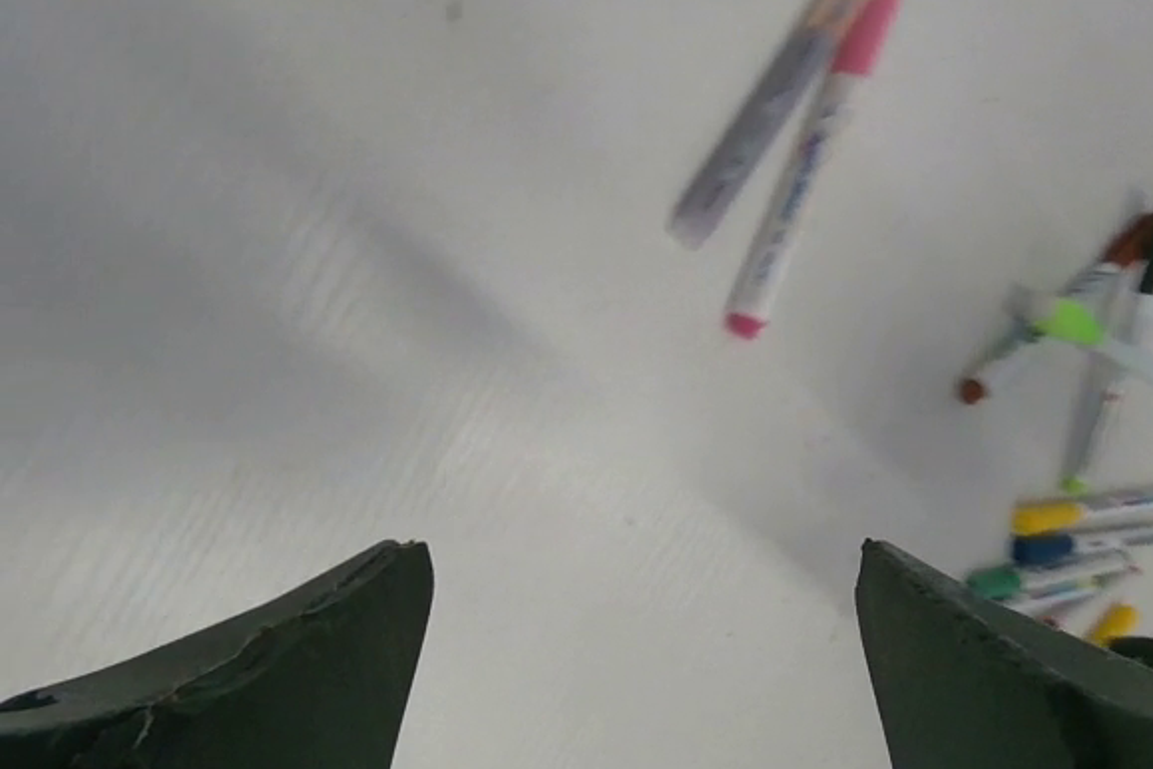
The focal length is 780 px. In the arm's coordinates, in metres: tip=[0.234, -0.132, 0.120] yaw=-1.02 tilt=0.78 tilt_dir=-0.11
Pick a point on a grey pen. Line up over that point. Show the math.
Grey pen: pixel (803, 58)
Where the gripper would land: (462, 438)
Gap right in the image ≈ 0.113 m
Gap up in the image ≈ 0.114 m
Image right, in the arm's axes = (cos(yaw), sin(yaw)) = (cos(-1.02), sin(-1.02)) = (0.523, -0.852)
Image up, in the arm's axes = (-sin(yaw), cos(yaw)) = (0.852, 0.523)
Move = gap right × image right + gap up × image up = 0.113 × (0.523, -0.852) + 0.114 × (0.852, 0.523) = (0.156, -0.037) m
Target = tip + move = (0.234, -0.132) + (0.156, -0.037) = (0.390, -0.169) m
Length of the move = √(0.156² + (-0.037)²) = 0.160 m
Lined up already (within 0.02 m)? 0.160 ≥ 0.02, so no
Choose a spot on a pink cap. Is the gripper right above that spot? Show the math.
Pink cap: pixel (861, 46)
Where the gripper would land: (462, 438)
Gap right in the image ≈ 0.137 m
Gap up in the image ≈ 0.119 m
Image right, in the arm's axes = (cos(yaw), sin(yaw)) = (cos(-1.02), sin(-1.02)) = (0.523, -0.852)
Image up, in the arm's axes = (-sin(yaw), cos(yaw)) = (0.852, 0.523)
Move = gap right × image right + gap up × image up = 0.137 × (0.523, -0.852) + 0.119 × (0.852, 0.523) = (0.173, -0.054) m
Target = tip + move = (0.234, -0.132) + (0.173, -0.054) = (0.407, -0.186) m
Length of the move = √(0.173² + (-0.054)²) = 0.181 m
Lined up (within 0.02 m)? 0.181 ≥ 0.02, so no
